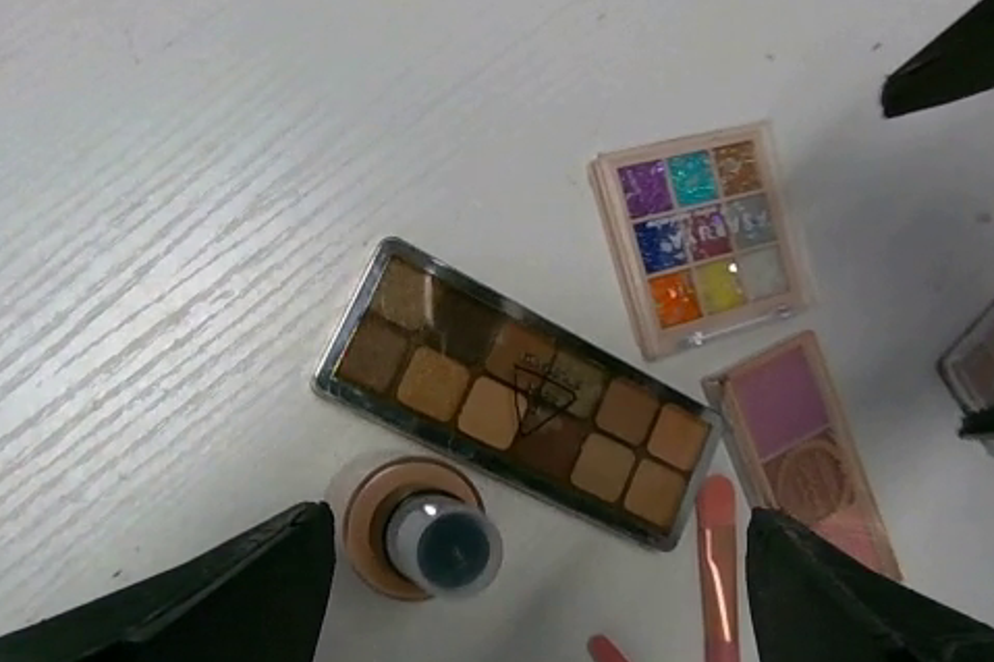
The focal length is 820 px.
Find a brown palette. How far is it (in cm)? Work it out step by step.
Location: (430, 351)
Edges: (350, 312), (701, 477)
Span in pixels = sqrt((701 - 350)^2 + (477 - 312)^2) = 388 px
True span ≈ 12.9 cm
Depth = focal length * true span / span in pixels = 820 * 12.9 / 388 = 27.3 cm
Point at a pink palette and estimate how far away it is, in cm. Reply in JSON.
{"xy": [791, 443], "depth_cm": 29.8}
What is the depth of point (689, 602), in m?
0.288
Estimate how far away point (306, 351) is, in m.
0.241
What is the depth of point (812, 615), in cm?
10.9
